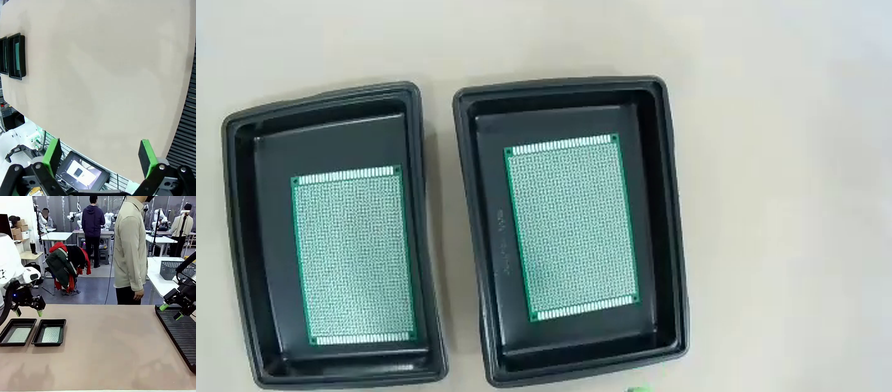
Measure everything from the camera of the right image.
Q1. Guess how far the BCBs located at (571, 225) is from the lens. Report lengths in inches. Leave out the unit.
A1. 11.9

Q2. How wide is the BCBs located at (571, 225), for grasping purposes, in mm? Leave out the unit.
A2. 79

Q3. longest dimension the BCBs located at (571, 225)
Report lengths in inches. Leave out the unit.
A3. 4.7

